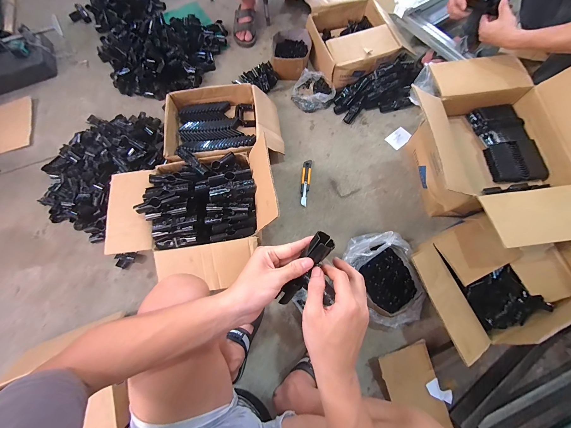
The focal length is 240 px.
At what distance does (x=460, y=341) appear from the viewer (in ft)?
1.811

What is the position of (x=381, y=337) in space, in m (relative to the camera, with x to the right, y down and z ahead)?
(0.291, 0.375, 0.734)

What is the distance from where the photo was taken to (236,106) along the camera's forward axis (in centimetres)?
96.0

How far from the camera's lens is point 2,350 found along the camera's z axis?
760mm

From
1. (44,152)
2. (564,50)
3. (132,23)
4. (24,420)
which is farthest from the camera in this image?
(132,23)

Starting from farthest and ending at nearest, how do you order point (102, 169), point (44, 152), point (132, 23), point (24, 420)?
1. point (132, 23)
2. point (44, 152)
3. point (102, 169)
4. point (24, 420)

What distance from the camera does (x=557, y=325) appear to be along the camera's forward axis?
50.4cm

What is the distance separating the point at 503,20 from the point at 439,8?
448mm

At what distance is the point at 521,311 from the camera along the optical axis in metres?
0.641

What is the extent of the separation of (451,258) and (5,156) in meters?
1.628

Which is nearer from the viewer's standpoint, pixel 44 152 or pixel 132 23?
pixel 44 152

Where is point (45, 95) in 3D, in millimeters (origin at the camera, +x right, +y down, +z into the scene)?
(-1044, -515, 1050)

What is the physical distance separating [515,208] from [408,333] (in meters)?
0.459

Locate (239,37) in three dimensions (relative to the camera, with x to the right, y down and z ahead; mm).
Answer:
(-219, -847, 1157)

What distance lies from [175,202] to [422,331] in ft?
2.772

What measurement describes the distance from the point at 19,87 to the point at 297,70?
123.2cm

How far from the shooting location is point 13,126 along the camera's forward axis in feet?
3.245

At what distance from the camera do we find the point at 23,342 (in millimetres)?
758

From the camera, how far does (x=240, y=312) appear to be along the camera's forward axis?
1.015ft

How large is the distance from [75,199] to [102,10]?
0.975 metres

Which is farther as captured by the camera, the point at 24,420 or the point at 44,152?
the point at 44,152

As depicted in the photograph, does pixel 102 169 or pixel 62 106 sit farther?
pixel 62 106

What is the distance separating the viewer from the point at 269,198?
2.128 ft
